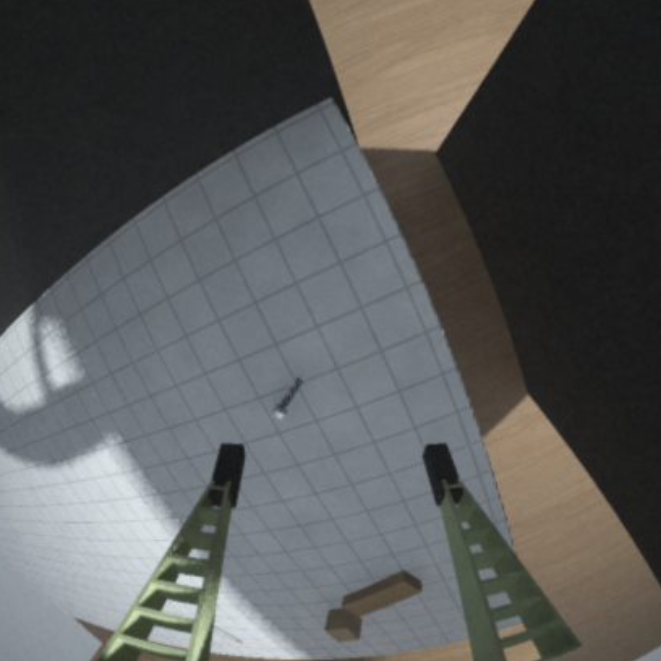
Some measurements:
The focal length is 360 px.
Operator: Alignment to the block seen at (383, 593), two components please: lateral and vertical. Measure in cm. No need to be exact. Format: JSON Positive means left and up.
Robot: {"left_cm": -8, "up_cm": -39}
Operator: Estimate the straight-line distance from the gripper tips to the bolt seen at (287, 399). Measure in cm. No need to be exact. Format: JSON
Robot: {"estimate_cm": 21}
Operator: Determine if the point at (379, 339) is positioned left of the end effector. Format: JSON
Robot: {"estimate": false}
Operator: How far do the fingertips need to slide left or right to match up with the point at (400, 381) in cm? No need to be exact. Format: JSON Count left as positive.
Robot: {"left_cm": -7}
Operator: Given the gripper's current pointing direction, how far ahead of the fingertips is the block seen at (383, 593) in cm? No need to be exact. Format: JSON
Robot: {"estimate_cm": 7}
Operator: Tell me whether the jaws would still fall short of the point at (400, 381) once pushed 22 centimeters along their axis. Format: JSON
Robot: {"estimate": false}
